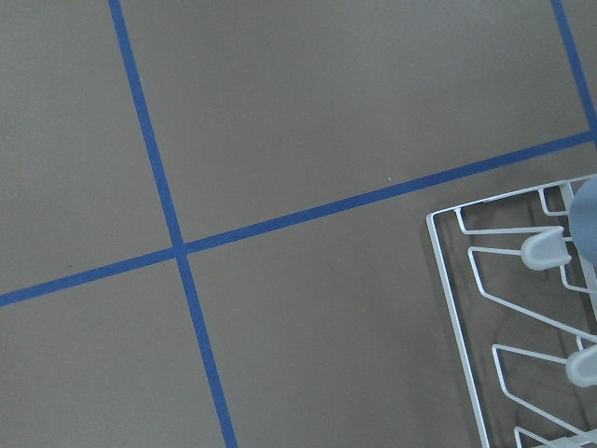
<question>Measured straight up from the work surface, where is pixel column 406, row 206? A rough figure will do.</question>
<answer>Around 0 mm.</answer>
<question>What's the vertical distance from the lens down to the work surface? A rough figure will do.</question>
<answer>Around 391 mm.</answer>
